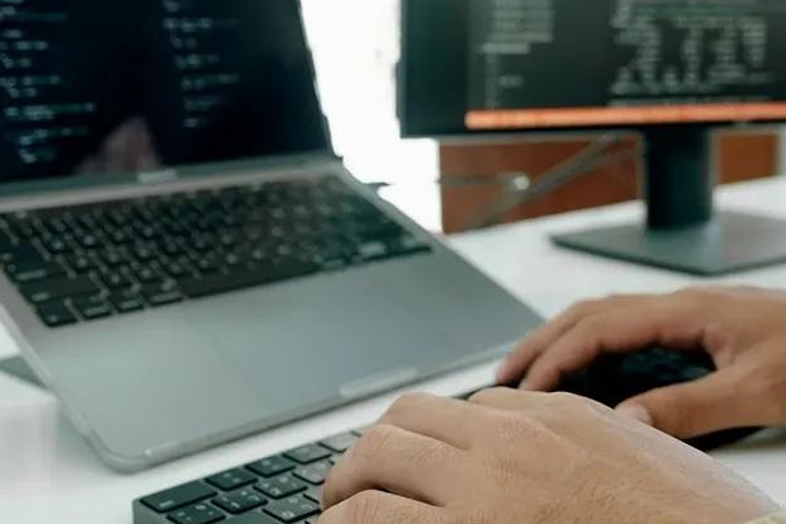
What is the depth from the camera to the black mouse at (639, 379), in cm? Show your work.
Opposite edges: (592, 361), (759, 430)
Physical size parallel to the image plane ≈ 10.5 cm
Apparent size = √((759 - 592)² + (430 - 361)²) = 181 px
Focal length ≈ 1050 px
Depth = focal length · physical size / apparent size = 1050 · 10.5 / 181 = 60.9 cm
